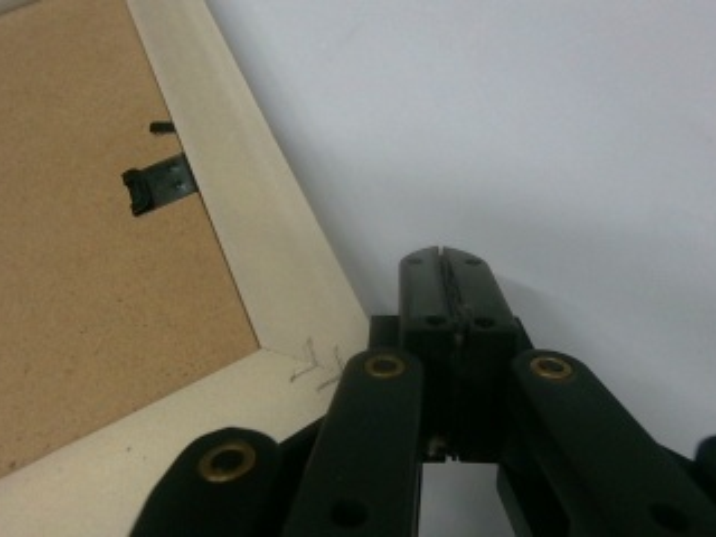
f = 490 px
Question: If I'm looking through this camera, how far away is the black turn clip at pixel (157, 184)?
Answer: about 157 millimetres

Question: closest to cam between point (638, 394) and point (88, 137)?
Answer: point (638, 394)

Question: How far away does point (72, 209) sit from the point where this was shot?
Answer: about 156 millimetres

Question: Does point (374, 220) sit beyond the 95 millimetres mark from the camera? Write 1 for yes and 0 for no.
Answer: 1

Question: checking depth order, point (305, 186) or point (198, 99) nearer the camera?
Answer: point (305, 186)

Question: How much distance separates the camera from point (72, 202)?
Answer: about 158 millimetres

